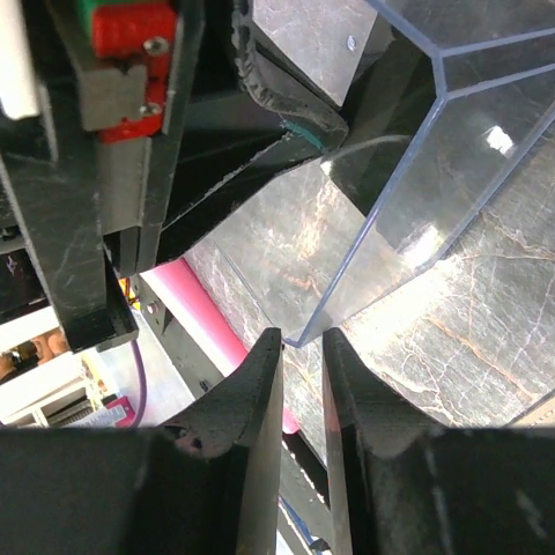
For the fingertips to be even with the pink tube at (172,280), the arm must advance 143 mm.
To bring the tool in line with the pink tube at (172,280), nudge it left.
